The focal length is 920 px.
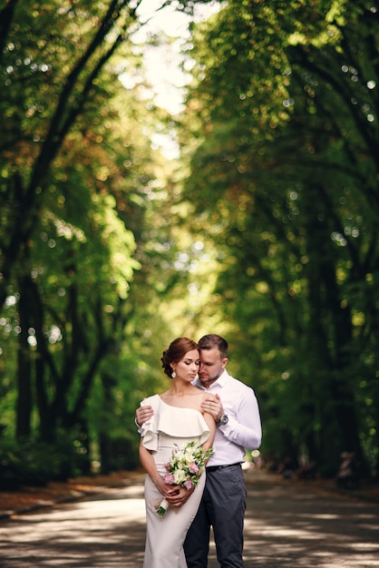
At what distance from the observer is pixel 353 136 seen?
78.6 feet

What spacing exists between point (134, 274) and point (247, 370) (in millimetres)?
10856

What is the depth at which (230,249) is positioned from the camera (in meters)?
35.4

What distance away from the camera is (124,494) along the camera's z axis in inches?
1060

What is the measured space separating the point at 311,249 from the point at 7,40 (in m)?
15.3

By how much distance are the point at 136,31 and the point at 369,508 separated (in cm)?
1064

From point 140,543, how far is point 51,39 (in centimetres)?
991

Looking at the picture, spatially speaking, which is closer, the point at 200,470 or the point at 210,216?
the point at 200,470

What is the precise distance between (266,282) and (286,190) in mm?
5896

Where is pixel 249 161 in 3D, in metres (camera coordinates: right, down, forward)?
(1.66, -3.36, 25.50)

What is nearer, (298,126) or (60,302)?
(298,126)

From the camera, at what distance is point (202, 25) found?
59.4 feet

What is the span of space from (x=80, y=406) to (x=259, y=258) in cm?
881

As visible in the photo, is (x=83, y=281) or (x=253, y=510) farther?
(x=83, y=281)

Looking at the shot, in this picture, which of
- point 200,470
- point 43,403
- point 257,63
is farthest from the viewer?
point 43,403

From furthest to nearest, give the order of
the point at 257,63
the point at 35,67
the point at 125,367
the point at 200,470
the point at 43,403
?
the point at 125,367, the point at 43,403, the point at 35,67, the point at 257,63, the point at 200,470

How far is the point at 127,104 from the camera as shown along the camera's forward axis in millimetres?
24734

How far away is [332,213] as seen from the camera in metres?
27.8

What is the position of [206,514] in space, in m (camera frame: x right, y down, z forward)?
(0.11, 1.54, 6.21)

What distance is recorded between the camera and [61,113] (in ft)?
59.0

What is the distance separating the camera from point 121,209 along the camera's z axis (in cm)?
2877

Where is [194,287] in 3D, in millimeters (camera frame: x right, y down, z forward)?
(222, 141, 41094)

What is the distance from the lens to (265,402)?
4703 cm
